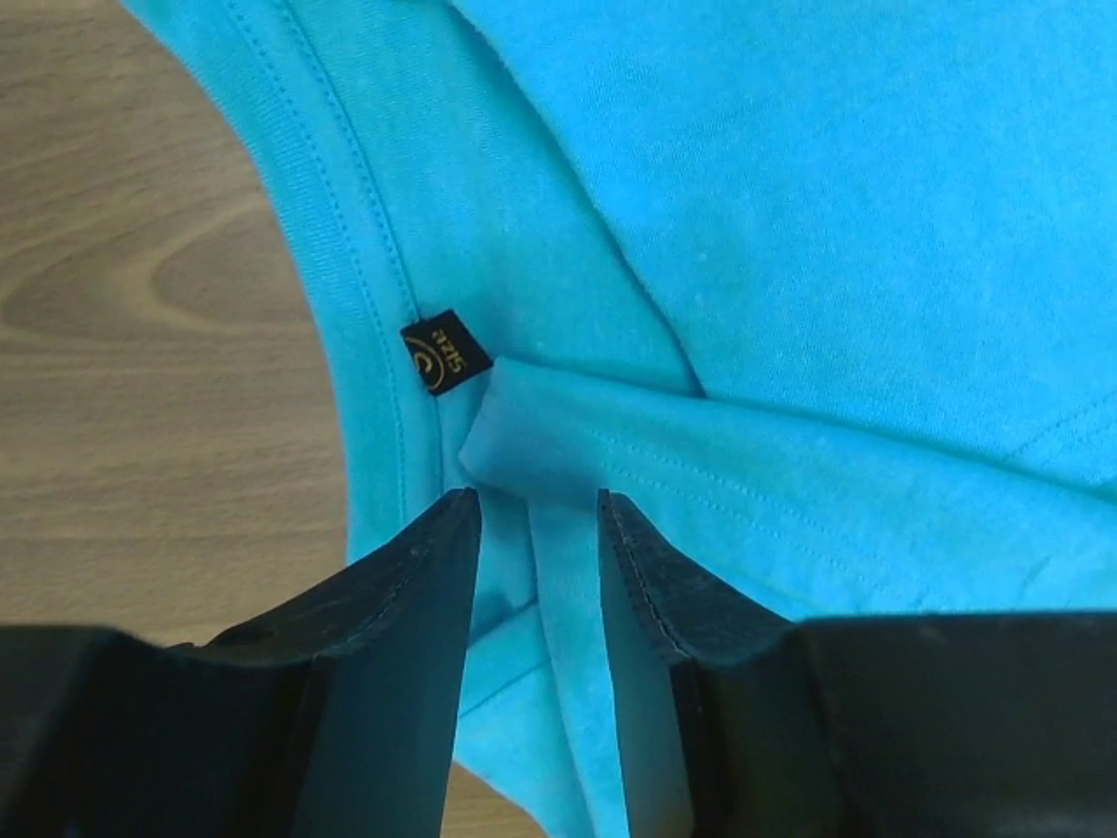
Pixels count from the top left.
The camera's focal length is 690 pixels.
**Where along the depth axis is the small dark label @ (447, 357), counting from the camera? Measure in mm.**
It's about 142 mm away.

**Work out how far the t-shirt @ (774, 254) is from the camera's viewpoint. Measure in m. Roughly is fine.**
It's roughly 0.14 m from the lens.

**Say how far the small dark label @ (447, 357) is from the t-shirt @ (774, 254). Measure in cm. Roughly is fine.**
I get 7 cm.

